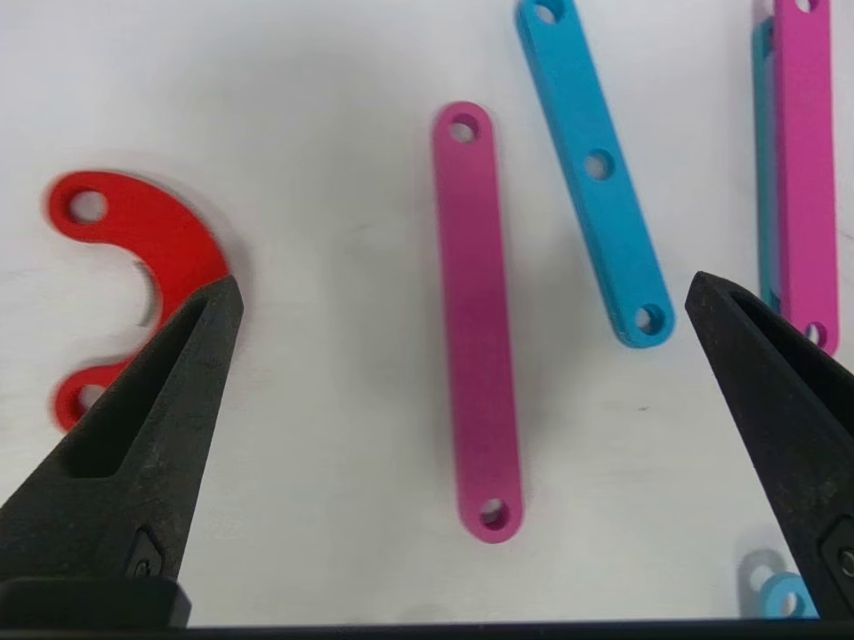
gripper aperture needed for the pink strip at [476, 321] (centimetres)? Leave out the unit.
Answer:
1.9
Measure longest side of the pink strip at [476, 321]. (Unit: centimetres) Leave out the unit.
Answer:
12.9
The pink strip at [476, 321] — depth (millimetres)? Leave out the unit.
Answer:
166
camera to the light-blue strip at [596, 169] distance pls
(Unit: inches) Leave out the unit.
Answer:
7.1
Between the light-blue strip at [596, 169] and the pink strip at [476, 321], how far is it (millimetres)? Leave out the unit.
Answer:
64
